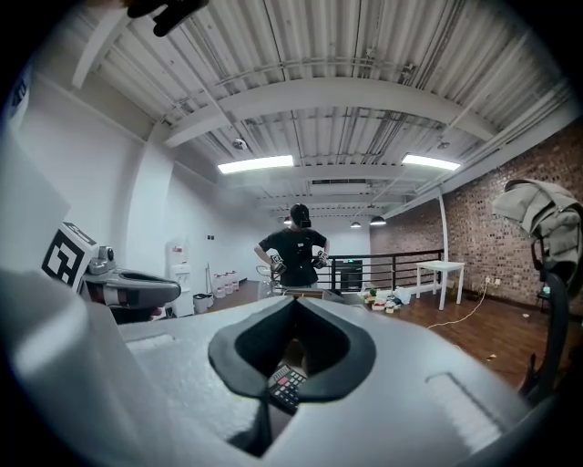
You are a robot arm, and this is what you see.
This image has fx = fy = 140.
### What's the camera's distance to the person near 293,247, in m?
Close to 1.299 meters.

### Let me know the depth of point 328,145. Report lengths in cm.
About 224.6 centimeters.

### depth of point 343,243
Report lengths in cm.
The camera is 578.7 centimeters from point 343,243.

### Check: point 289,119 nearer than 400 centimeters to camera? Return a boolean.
True

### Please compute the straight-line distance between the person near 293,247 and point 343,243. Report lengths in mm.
They're about 4990 millimeters apart.

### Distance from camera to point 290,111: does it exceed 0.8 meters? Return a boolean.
True

